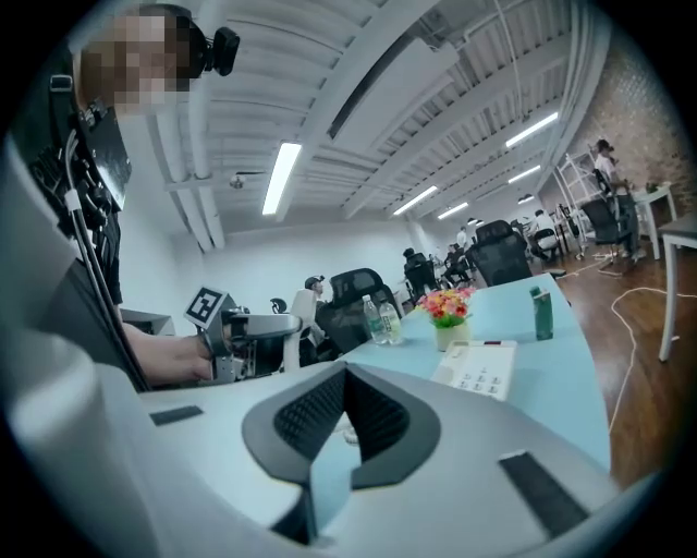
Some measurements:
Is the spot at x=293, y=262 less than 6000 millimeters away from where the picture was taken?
Yes
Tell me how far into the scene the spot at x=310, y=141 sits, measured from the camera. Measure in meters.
The depth is 1.496 meters.
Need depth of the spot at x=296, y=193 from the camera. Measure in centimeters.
I'd say 277.4 centimeters.
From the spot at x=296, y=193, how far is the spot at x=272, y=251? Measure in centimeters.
Estimated: 115.5 centimeters.
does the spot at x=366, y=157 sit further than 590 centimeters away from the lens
No
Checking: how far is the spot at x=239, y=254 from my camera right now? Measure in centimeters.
Maybe 253.9 centimeters.
